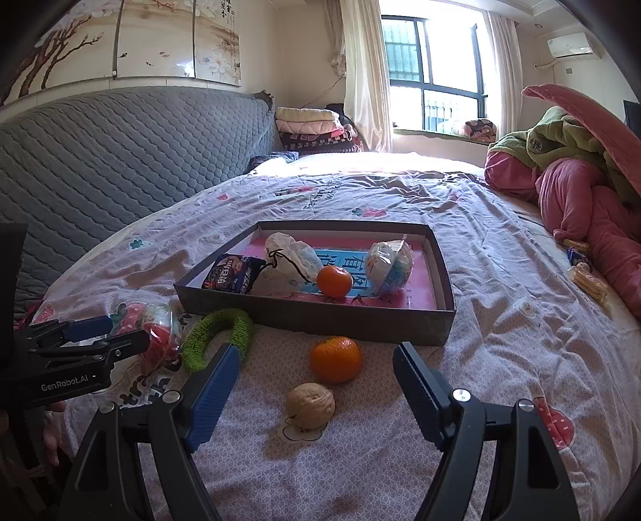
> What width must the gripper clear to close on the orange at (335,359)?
3.9 cm.
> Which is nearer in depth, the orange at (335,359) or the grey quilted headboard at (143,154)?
The orange.
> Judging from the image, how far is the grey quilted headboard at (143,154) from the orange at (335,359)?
95.2 cm.
